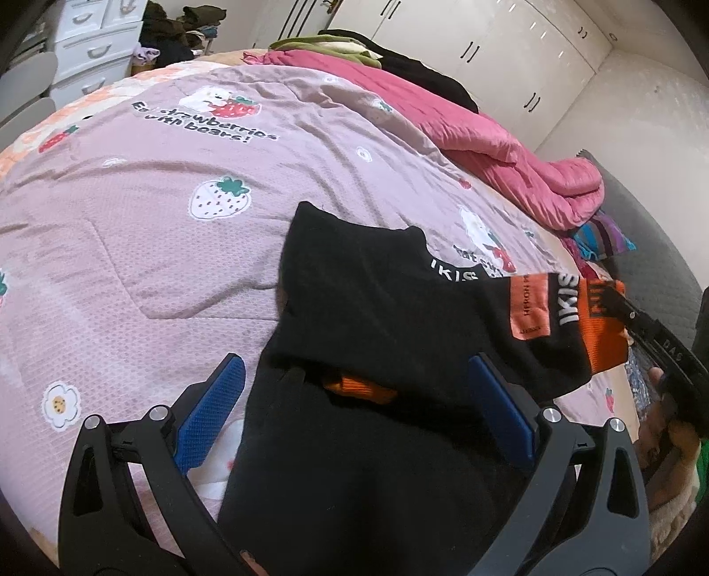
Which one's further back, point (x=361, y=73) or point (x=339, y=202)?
Point (x=361, y=73).
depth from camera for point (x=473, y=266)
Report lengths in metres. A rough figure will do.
0.38 m.
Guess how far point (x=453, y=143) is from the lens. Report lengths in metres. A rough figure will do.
0.72 m.
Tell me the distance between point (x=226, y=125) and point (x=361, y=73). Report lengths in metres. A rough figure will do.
0.58 m.
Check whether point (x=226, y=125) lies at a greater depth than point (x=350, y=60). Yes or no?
No.
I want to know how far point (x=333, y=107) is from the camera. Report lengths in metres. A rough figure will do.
0.50 m.
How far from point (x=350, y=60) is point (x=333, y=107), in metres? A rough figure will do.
0.51 m.
